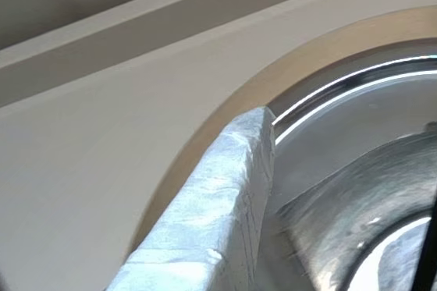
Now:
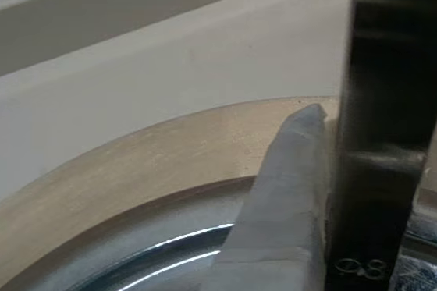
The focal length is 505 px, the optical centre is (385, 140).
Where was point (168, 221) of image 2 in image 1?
[381, 55]
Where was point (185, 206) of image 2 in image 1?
[390, 49]
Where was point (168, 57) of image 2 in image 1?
out of view
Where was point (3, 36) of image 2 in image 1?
out of view
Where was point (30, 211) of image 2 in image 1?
[312, 53]
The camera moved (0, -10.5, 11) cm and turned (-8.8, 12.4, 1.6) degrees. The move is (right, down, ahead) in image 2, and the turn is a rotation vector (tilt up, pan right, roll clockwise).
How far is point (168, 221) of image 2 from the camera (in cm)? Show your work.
In image 1: (381, 55)
Lens distortion: small
Without the rotation = (381, 55) rotated by (8.8, -12.4, -1.6) degrees = (263, -30)
Shift in y = -30 - 221 = -251 px
Pixels from centre = -30 - 140 = -170 px
Depth = (focal length · move down - pixels from centre · move ahead) / shift = (505 · (-10.5) - (-170) · 11) / (-251) = (-5302.5 - (-1870)) / (-251) = -3432.5 / (-251) = 13.7 cm
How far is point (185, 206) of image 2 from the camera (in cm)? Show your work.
In image 1: (390, 49)
Lens distortion: small
Without the rotation = (390, 49) rotated by (8.8, -12.4, -1.6) degrees = (273, -36)
Shift in y = -36 - 206 = -242 px
Pixels from centre = -36 - 140 = -176 px
Depth = (focal length · move down - pixels from centre · move ahead) / shift = (505 · (-10.5) - (-176) · 11) / (-242) = (-5302.5 - (-1936)) / (-242) = -3366.5 / (-242) = 13.9 cm
